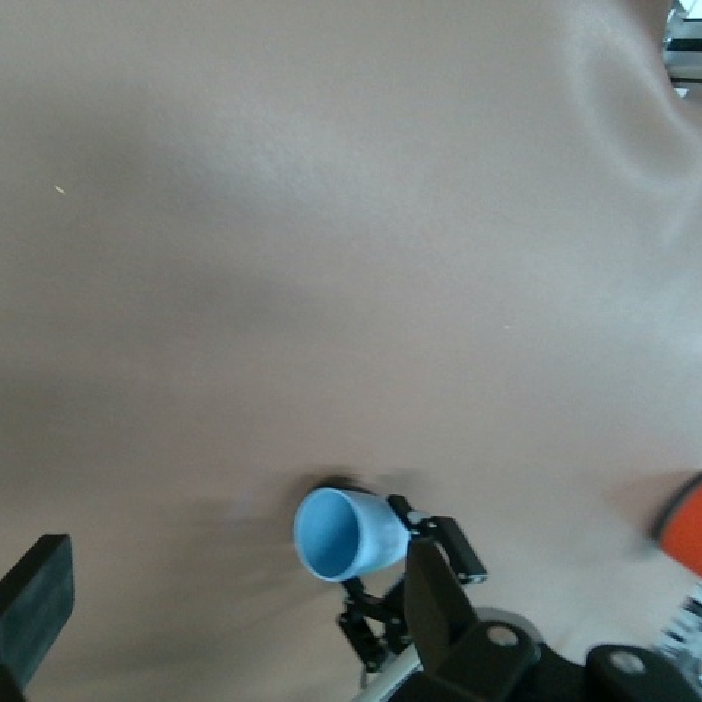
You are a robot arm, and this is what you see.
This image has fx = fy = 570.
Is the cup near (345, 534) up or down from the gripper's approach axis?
down
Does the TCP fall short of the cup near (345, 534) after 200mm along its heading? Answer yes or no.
yes
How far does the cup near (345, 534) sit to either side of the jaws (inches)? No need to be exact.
right 3in
